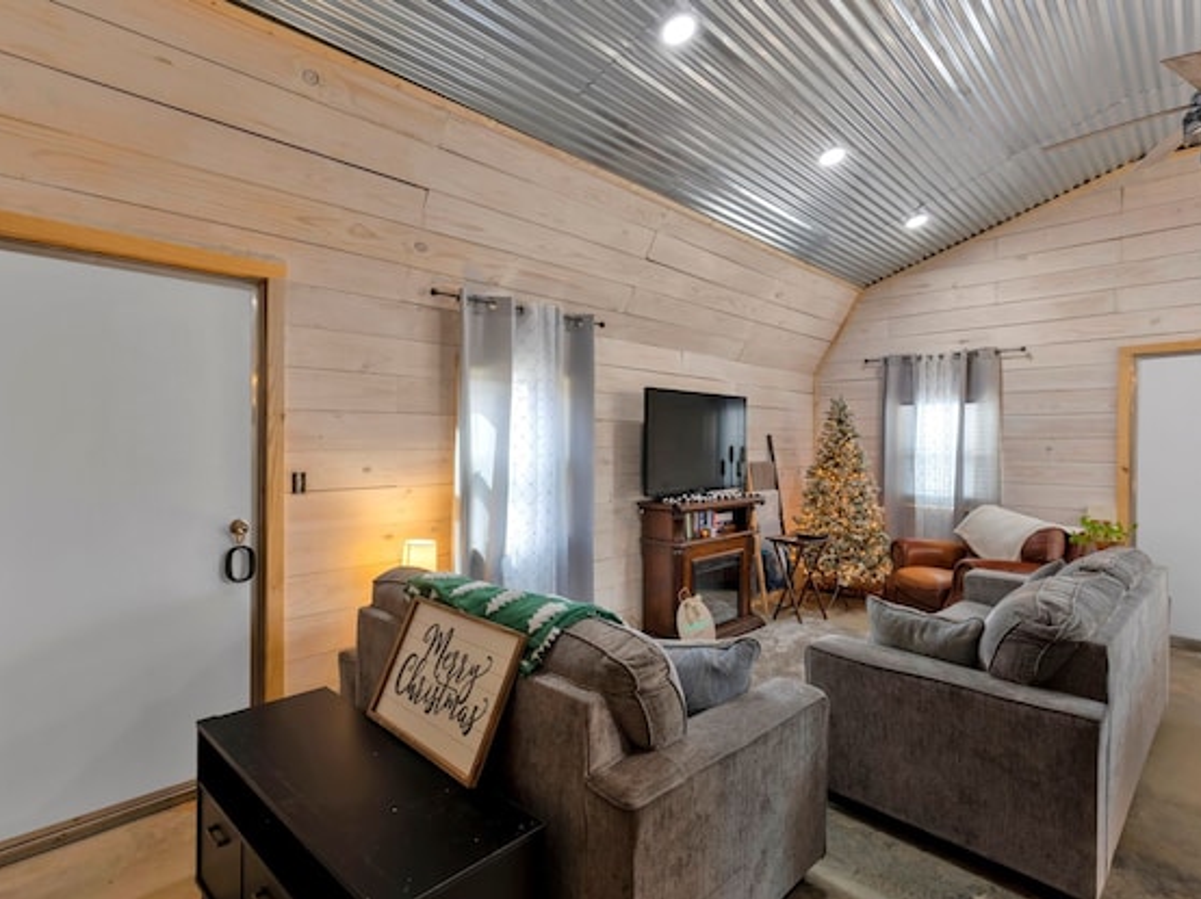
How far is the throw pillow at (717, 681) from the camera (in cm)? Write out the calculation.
Endpoints: (662, 648), (761, 648)
Actual size ~ 28.0 cm
Size in the image = 761 - 662 = 99 px
Focal length ~ 630 px
Distance = focal length * actual size / size in the image = 630 * 28.0 / 99 = 178.2 cm
